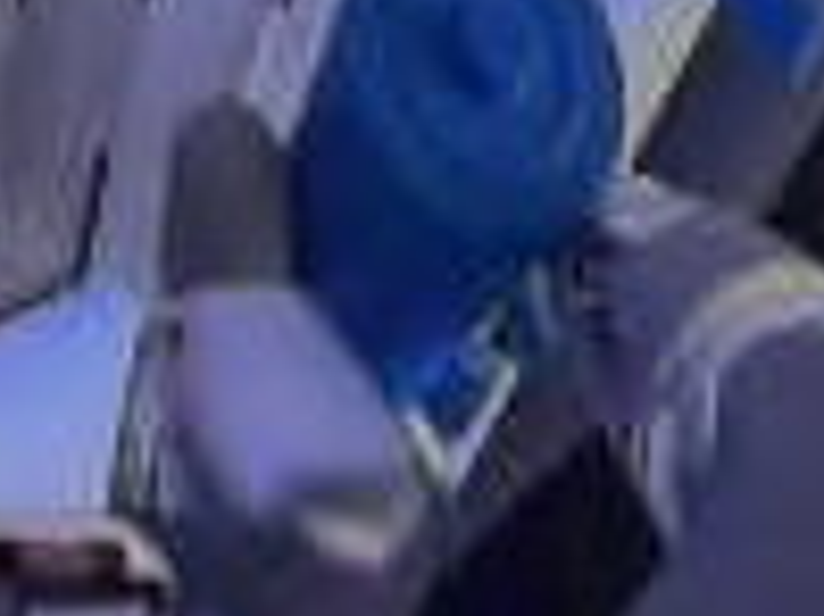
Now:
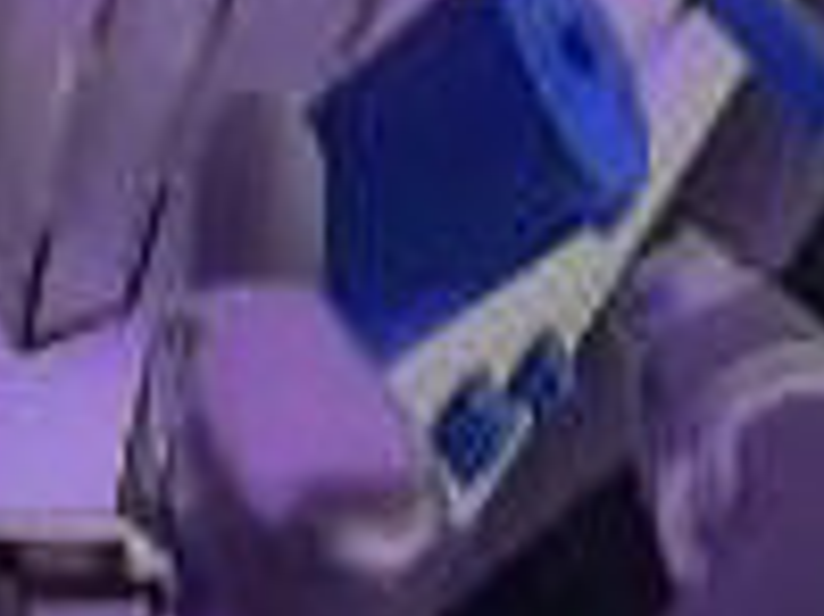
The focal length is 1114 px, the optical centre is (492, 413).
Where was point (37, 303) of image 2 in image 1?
out of view
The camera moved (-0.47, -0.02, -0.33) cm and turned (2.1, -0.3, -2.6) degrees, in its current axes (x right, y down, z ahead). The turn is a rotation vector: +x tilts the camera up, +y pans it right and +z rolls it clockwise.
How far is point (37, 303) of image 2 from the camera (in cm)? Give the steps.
Same point in image 1: out of view, so can't triangulate
Depth by eye: about 13.4 cm
